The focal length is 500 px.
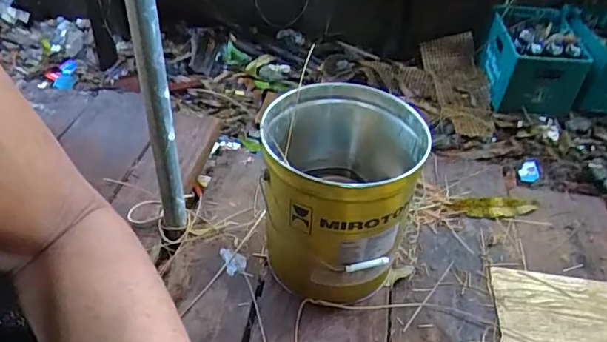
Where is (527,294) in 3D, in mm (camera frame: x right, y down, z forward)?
(467, 257, 1045)

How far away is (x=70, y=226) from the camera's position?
295 millimetres

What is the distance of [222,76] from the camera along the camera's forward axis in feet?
6.806

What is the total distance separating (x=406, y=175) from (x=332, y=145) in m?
0.329

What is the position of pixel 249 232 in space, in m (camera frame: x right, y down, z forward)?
(-0.122, 0.140, 1.138)

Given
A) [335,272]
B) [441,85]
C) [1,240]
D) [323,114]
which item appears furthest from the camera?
[441,85]

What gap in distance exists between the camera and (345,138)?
108.6 centimetres

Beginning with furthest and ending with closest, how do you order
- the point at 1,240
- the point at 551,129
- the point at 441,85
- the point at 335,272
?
the point at 441,85 > the point at 551,129 > the point at 335,272 > the point at 1,240

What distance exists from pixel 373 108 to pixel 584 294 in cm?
59.1

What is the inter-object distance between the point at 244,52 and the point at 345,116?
1.301 meters

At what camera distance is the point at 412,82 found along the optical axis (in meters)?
2.170

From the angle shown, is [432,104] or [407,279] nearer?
[407,279]

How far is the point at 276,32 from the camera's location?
7.334 ft

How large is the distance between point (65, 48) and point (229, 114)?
32.46 inches

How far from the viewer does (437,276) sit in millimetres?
1084

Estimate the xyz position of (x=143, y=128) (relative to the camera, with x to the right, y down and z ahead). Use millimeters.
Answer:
(-432, -115, 1356)

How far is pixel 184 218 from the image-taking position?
3.677 feet

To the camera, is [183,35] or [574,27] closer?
[574,27]

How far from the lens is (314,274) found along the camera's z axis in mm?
943

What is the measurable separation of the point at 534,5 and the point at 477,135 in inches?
28.92

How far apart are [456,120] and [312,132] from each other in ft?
3.433

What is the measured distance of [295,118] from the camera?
104.7 cm
